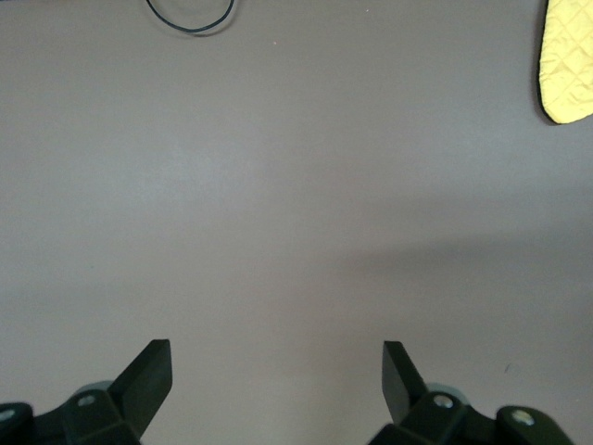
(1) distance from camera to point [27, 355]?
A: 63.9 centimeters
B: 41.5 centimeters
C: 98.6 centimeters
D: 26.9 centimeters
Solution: A
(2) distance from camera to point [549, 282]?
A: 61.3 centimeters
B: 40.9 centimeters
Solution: A
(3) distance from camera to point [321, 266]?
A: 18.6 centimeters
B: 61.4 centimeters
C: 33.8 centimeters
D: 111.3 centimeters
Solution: B
